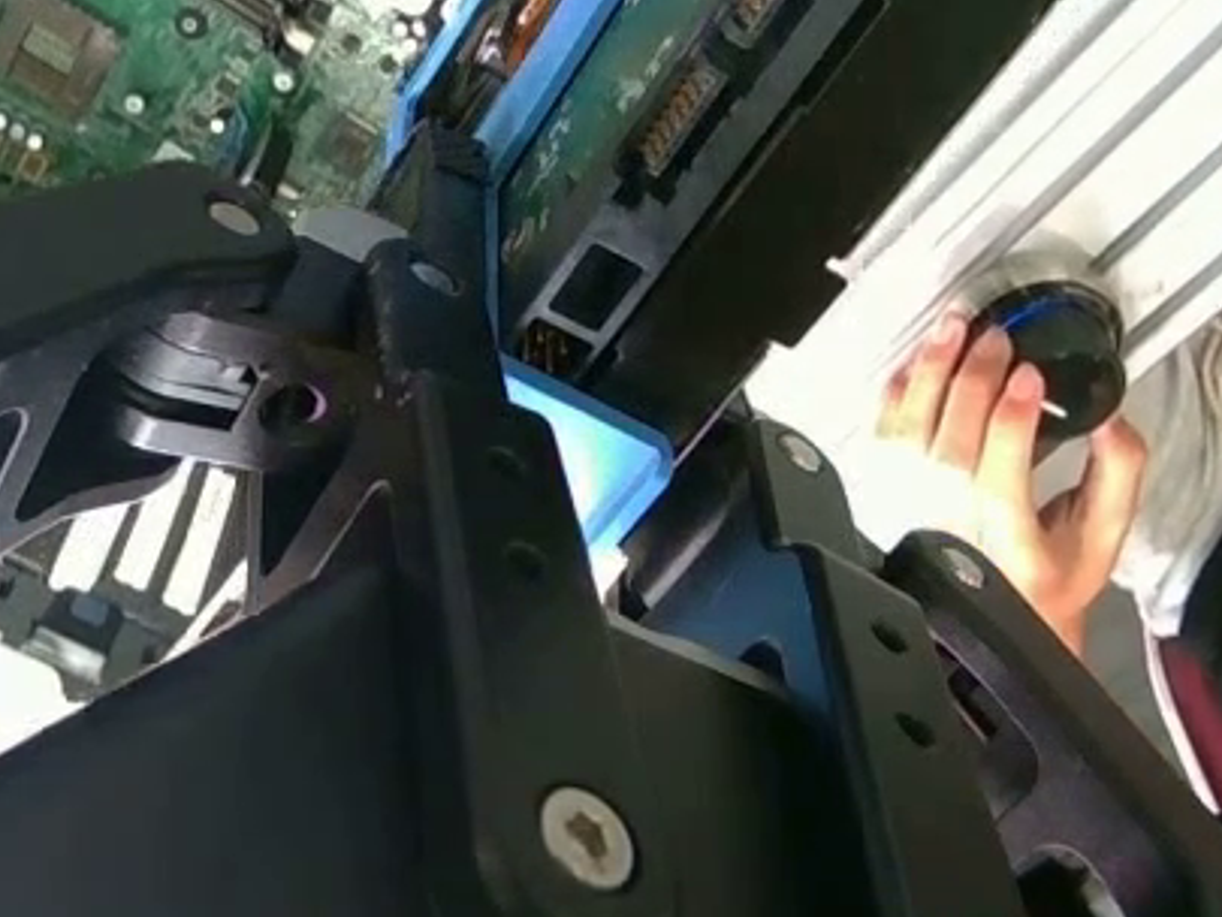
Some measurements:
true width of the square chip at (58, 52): 4.1 cm.
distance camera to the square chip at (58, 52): 43.7 cm.
